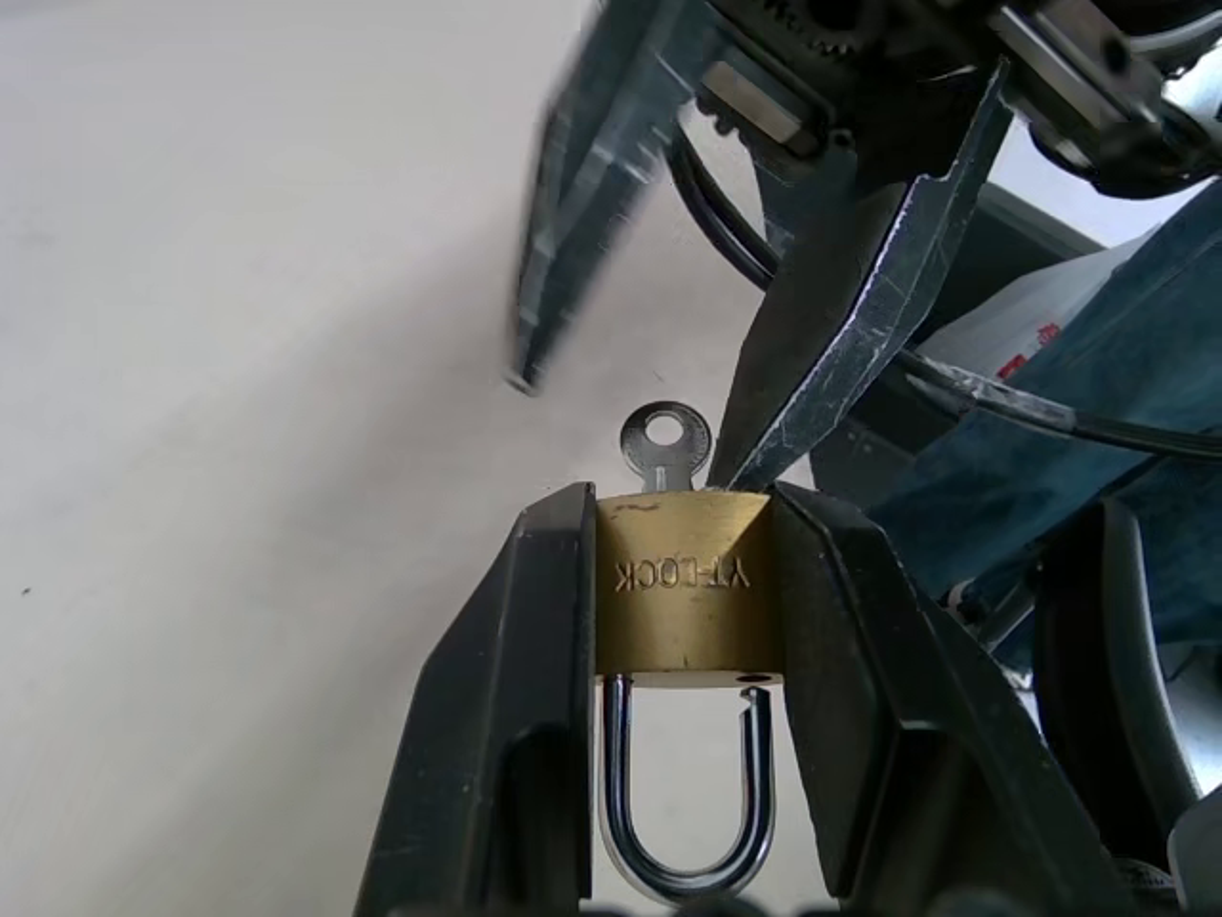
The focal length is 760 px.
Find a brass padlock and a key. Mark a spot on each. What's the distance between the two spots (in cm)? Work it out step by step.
Brass padlock: pixel (688, 583), depth: about 9.3 cm
Key: pixel (667, 436), depth: about 10.7 cm
Gap across the image: about 1.9 cm
Depth gap = 10.7 - 9.3 = 1.4 cm
Straight-line distance = sqrt(gap across the image^2 + depth gap^2) = sqrt(1.9^2 + 1.4^2) = 2.4 cm
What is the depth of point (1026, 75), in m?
0.102
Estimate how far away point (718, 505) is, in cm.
9.6
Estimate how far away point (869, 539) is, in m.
0.082
